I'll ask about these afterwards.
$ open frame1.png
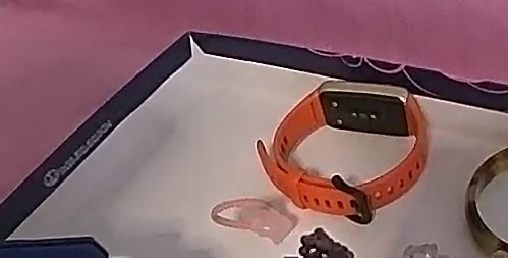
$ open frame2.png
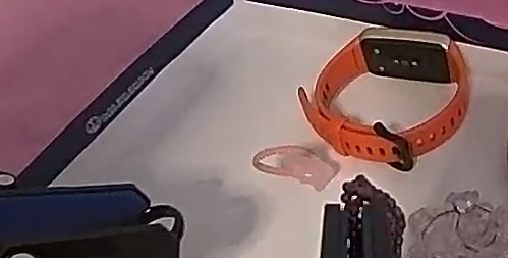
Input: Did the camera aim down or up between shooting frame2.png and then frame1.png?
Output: Up.
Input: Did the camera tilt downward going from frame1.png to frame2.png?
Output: Yes.
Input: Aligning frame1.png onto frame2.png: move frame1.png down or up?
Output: Up.
